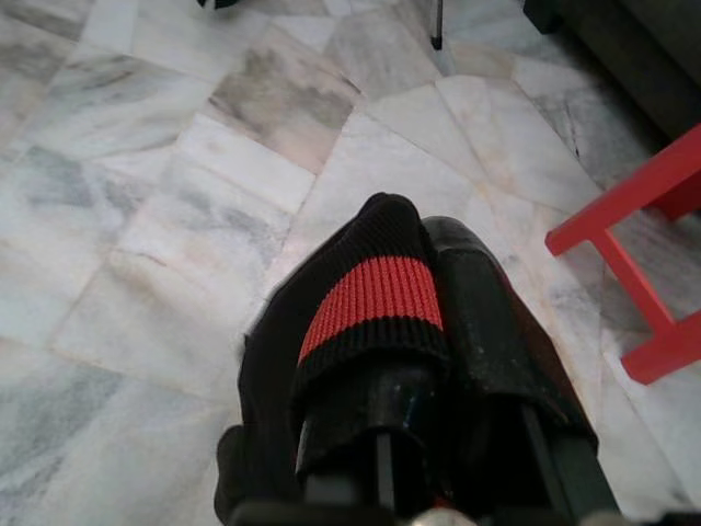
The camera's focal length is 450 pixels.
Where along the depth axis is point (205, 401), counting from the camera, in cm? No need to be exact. 71 centimetres
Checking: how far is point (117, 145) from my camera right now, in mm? 898 millimetres
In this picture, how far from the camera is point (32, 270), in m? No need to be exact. 0.76 metres
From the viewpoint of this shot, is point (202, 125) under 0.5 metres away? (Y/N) N
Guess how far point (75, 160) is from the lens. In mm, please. 867 millimetres
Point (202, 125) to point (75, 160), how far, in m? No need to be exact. 0.25 metres
